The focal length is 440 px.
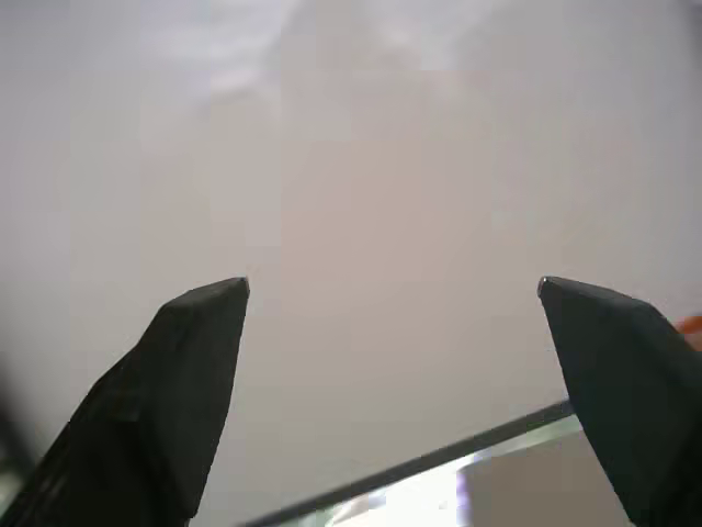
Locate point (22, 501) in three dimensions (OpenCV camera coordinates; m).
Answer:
(-0.039, 0.028, 0.051)

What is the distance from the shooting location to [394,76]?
1.754ft

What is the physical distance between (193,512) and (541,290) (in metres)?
0.088

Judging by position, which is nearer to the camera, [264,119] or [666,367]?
[666,367]

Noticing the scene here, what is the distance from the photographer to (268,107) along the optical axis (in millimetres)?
530

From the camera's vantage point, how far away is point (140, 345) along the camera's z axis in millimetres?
68

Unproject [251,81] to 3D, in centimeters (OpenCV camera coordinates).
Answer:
(-12.1, -22.4, 52.5)

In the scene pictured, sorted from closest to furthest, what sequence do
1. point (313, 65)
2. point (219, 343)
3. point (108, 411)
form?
point (108, 411) < point (219, 343) < point (313, 65)

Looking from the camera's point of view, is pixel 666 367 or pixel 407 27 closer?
pixel 666 367

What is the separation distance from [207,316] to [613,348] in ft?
0.237

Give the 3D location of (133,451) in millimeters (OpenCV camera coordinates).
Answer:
(-31, 26, 61)

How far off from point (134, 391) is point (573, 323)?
0.273ft

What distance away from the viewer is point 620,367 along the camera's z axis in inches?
2.90

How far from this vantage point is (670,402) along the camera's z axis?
62 mm

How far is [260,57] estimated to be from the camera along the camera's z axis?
522 millimetres

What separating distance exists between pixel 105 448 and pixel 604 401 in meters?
0.082

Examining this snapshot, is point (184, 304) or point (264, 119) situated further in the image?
point (264, 119)

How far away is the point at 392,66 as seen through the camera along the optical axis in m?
0.533

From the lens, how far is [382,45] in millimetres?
528

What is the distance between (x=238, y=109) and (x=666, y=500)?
1.802 feet

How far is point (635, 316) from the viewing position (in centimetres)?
7.3

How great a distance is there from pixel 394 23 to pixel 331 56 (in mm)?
87

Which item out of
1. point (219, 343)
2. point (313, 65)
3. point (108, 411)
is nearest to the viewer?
point (108, 411)
